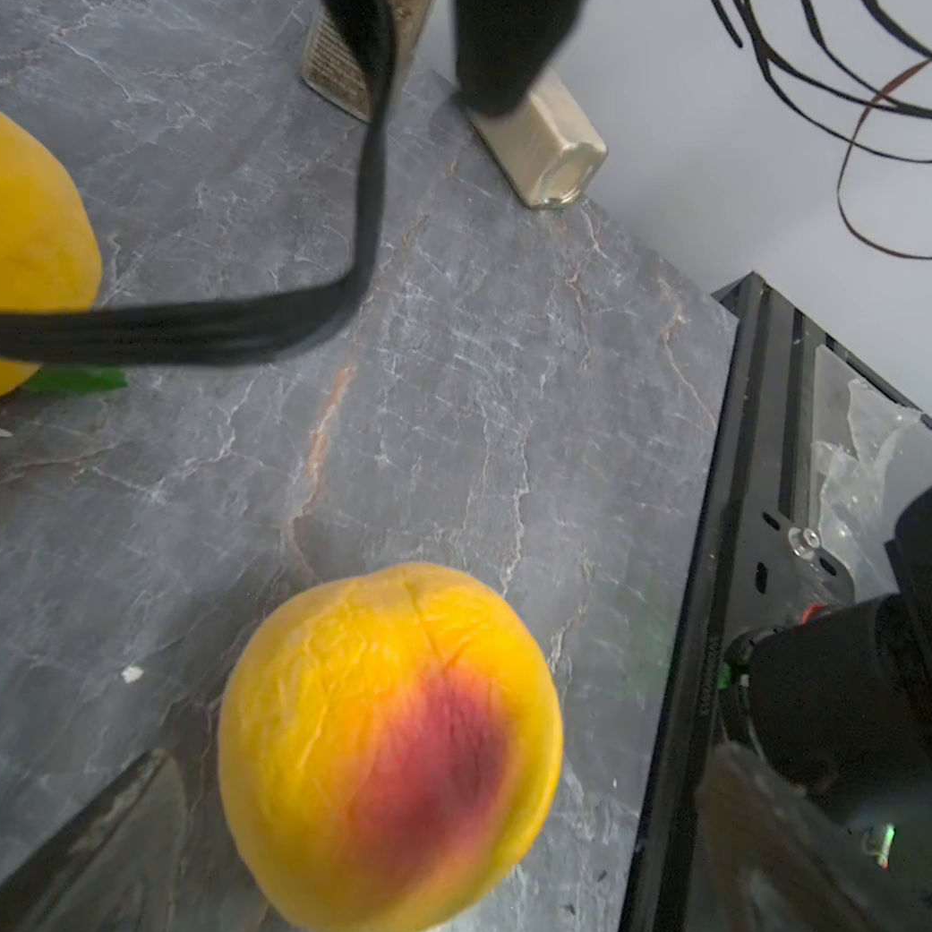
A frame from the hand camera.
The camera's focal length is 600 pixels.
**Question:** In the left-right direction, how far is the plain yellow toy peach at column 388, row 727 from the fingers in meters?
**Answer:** left 0.010

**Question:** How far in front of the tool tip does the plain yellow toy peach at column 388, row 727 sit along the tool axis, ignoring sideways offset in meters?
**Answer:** 0.015

